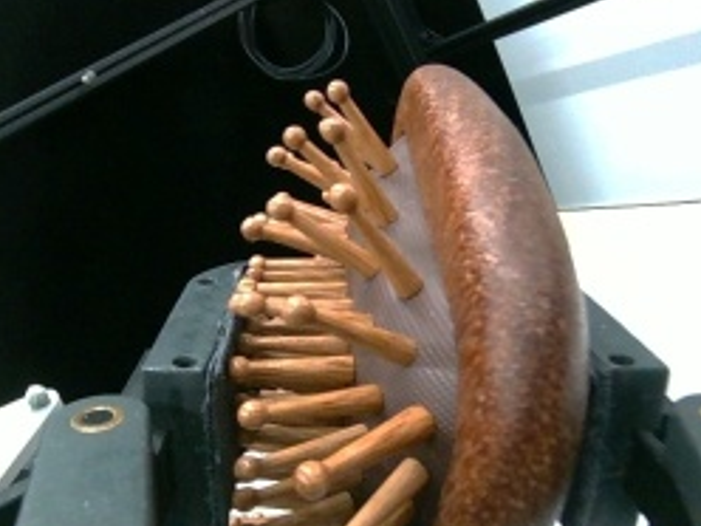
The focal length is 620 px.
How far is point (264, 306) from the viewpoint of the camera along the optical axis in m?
0.088

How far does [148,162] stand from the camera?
130.9cm

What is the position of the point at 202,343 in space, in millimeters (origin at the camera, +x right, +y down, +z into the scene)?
(-20, 11, 80)

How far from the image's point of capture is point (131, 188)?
129.4 cm

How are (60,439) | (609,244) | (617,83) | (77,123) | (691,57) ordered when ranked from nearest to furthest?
1. (60,439)
2. (609,244)
3. (77,123)
4. (691,57)
5. (617,83)

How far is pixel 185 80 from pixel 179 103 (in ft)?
0.170

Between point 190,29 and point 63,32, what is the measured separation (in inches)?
9.82

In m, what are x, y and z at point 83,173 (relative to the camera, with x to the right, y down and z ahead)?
(-0.547, -0.182, 1.231)

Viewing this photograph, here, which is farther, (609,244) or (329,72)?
(329,72)

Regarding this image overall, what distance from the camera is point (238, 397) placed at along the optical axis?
8.4 cm

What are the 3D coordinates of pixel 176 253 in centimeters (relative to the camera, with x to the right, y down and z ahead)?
(-39.1, -2.2, 136.3)

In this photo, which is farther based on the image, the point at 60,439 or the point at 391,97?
the point at 391,97

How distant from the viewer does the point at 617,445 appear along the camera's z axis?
0.255 ft

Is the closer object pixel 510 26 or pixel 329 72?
pixel 510 26

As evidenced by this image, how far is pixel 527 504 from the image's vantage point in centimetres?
6.2

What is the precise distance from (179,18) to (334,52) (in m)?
0.383

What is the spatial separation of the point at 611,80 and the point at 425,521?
5.376 ft

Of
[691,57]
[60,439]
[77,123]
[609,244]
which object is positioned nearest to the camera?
[60,439]

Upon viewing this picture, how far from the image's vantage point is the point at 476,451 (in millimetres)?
63

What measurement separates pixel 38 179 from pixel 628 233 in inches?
42.66

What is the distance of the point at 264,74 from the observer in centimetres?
145.6

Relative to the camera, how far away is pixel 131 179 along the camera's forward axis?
1293mm

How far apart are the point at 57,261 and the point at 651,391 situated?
4.282 ft
